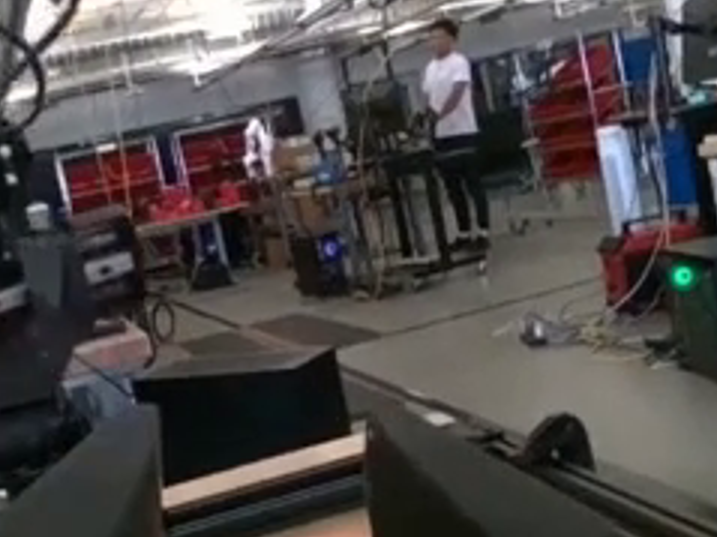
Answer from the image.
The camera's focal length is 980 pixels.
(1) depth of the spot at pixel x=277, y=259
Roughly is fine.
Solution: 636 cm
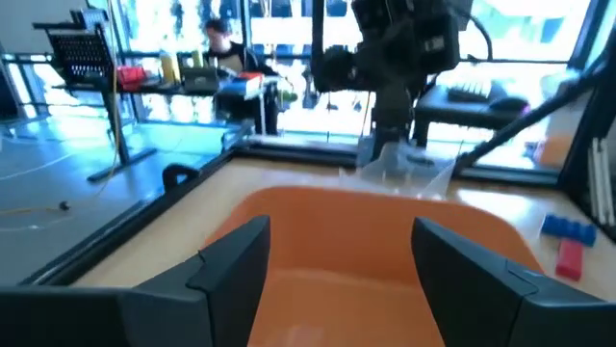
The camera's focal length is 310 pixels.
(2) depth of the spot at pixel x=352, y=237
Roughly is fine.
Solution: 38 cm
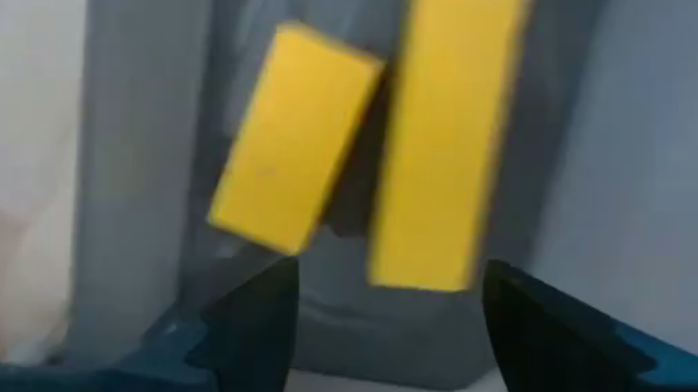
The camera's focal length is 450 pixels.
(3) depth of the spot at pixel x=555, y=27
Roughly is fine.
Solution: 15 cm
